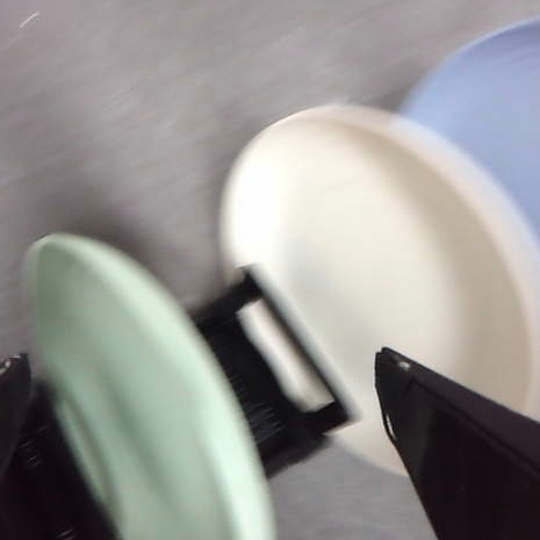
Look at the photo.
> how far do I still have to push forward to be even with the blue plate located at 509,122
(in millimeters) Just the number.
232
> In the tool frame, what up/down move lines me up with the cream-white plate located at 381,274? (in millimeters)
34 down
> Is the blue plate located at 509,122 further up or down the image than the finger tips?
up
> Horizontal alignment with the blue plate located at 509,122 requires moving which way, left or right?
right
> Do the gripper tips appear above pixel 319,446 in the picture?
yes
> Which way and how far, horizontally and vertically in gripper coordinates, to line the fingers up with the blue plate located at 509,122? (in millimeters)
194 to the right and 37 up
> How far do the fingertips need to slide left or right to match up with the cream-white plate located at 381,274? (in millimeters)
96 to the right
